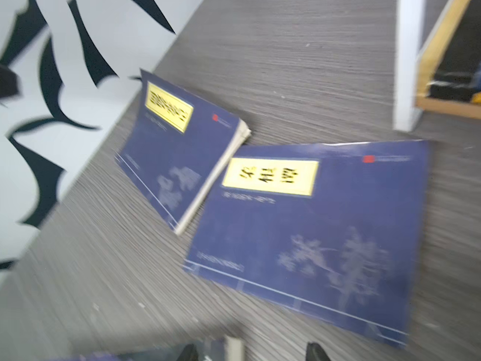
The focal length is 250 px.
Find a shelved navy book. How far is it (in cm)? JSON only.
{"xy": [309, 232], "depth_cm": 19.6}
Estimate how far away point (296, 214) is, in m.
0.206
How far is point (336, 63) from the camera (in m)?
0.265
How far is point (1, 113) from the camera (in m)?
0.369
